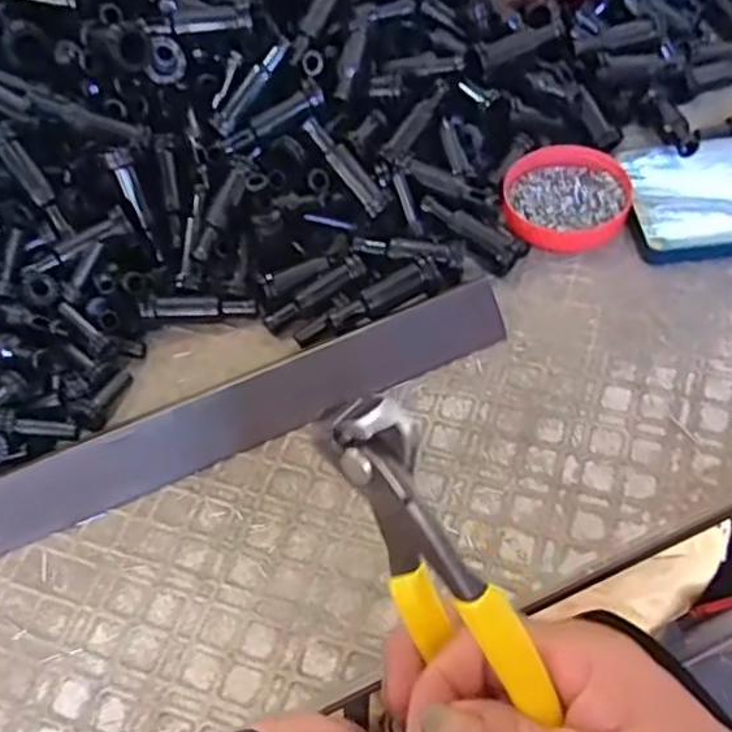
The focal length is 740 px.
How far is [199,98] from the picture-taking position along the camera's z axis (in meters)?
0.48

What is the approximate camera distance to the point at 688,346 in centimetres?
41.2

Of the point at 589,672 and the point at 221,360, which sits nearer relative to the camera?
the point at 589,672

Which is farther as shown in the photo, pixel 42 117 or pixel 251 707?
pixel 42 117

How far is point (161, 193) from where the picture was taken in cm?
46.9

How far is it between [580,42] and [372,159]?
181 millimetres

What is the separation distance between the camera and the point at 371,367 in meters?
0.41

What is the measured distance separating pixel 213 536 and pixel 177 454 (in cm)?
5.0

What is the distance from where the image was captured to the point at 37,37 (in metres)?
0.46

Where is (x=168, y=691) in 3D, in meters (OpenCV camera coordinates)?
(-0.089, 0.147, 0.318)

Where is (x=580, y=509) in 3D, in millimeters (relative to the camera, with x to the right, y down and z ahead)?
(106, 71, 355)

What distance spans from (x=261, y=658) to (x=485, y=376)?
0.19m

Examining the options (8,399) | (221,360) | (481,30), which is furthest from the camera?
(481,30)

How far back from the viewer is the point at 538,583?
0.33 metres

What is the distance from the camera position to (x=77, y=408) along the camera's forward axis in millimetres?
404

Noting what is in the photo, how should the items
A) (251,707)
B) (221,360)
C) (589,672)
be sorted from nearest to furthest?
(589,672) < (251,707) < (221,360)

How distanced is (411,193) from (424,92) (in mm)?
76

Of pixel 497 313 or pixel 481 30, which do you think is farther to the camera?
pixel 481 30

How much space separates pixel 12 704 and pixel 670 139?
503 millimetres

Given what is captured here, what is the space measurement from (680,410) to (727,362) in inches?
1.76

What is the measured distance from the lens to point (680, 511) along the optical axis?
34.8 centimetres

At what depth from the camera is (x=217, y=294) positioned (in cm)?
44.9

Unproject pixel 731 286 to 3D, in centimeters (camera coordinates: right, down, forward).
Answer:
(21.5, -4.5, 43.6)
